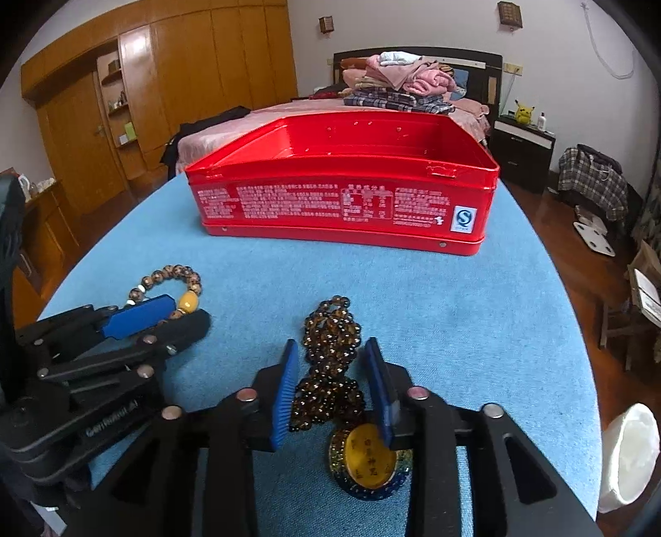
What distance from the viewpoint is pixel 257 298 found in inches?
6.11

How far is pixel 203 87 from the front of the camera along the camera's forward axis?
7.203 feet

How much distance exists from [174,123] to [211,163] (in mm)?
3065

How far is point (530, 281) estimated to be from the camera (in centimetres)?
14.1

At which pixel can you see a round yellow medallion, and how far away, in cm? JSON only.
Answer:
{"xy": [369, 459], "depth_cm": 7.8}

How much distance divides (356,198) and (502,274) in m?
0.114

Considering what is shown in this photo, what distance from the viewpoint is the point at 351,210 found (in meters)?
0.168

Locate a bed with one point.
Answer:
[288,110]

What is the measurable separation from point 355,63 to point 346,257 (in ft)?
6.381

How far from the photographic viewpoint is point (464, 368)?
10.6 centimetres

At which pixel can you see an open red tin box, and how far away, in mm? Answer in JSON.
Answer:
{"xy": [344, 205], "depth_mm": 166}

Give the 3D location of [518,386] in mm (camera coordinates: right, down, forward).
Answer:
(94, 57, 92)

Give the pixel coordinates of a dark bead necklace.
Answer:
(331, 330)

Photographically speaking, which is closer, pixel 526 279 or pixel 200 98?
pixel 526 279

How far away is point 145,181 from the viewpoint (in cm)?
232.6

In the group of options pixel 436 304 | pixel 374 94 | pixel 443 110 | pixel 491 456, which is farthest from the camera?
pixel 374 94

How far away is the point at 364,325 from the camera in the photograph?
5.24 inches

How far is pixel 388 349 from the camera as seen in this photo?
121 mm

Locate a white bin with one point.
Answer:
(627, 455)

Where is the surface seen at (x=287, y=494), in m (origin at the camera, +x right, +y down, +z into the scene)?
(-0.017, 0.090, 0.071)

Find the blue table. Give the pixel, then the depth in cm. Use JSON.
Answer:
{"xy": [456, 314], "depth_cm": 13.1}

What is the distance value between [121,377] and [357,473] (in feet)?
0.313

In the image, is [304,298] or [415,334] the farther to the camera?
[304,298]
